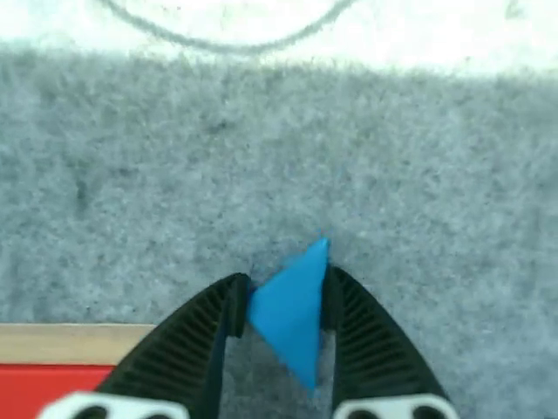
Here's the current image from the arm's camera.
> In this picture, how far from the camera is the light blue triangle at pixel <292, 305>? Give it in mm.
108 mm.
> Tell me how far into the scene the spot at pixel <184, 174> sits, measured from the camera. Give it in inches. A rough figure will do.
5 in.
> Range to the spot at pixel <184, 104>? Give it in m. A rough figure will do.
0.11 m.
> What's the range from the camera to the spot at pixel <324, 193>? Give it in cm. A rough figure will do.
11 cm.
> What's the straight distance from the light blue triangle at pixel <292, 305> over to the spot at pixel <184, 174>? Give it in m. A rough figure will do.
0.05 m.
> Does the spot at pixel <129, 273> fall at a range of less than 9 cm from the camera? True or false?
False.
